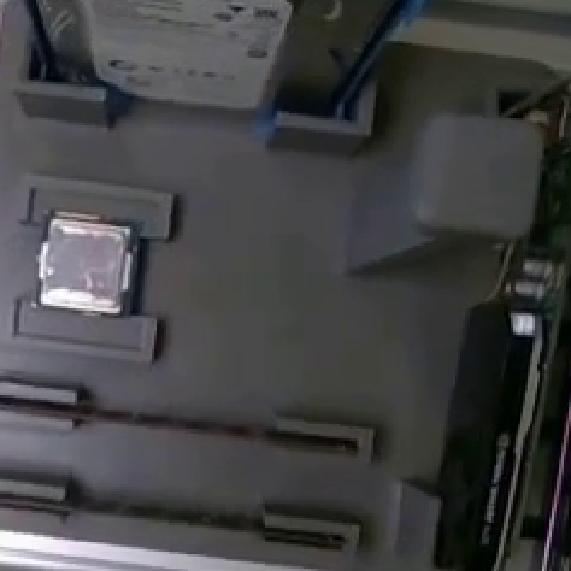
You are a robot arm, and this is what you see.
With x increasing rightward in the image, would sorting the list [the hard drive, the small square chip located at column 90, row 266] by ascending x leave it unchanged?
No
To make the small square chip located at column 90, row 266 bump the hard drive by a sideways shove, should the shove go leftward or rightward, as the camera sees it?
Rightward
After a quarter turn clockwise of the image, which of the small square chip located at column 90, row 266 or the hard drive lies closer to the left edge?
The small square chip
Hooking the ram and towing it leftward across the picture would take it which way, toward the centre or away from the centre?
Away from the centre
If you faced the camera, which of your ears, left or right, would be nearer to the ram?
Right
